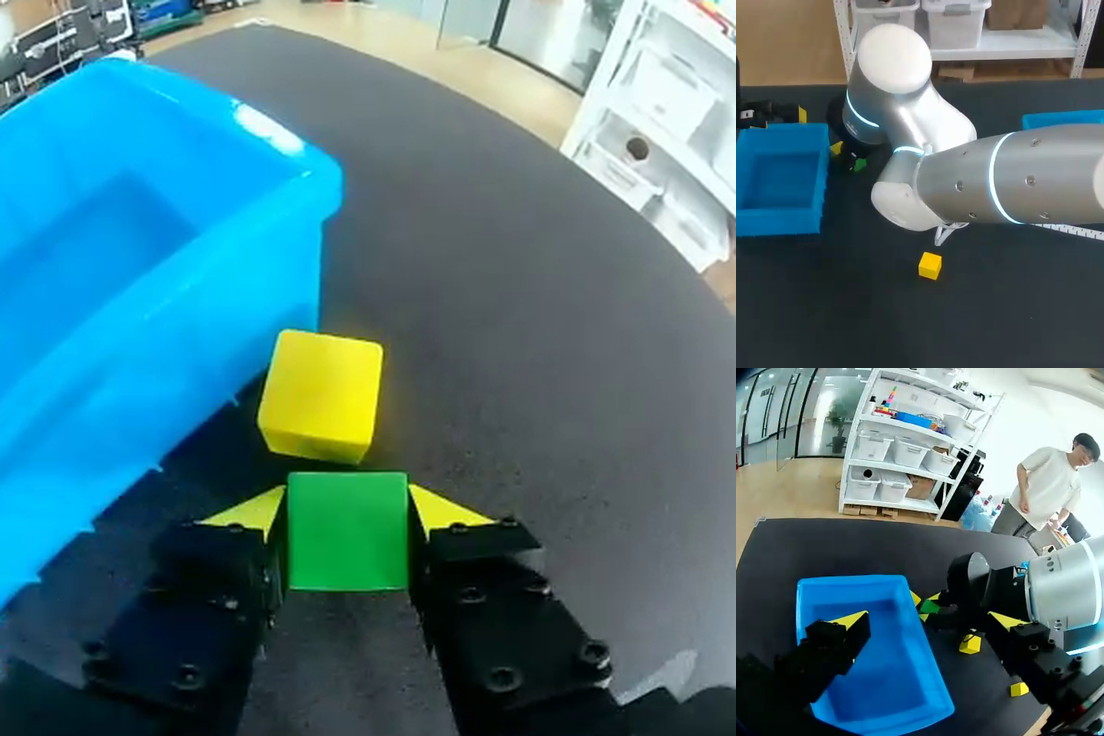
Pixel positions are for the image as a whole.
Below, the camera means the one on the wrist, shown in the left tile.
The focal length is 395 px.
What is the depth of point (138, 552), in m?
0.10
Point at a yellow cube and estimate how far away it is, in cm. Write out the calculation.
Position in the image: (322, 397)
Edges: (265, 389), (378, 406)
Span in the image = √((378 − 265)² + (406 − 389)²) = 114 px
Real span ≈ 2.9 cm
Depth = focal length × real span / span in the image = 395 × 2.9 / 114 = 10.0 cm
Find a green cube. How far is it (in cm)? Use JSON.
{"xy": [345, 544], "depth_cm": 9.0}
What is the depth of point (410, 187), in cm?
17.7
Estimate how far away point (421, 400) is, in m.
0.13
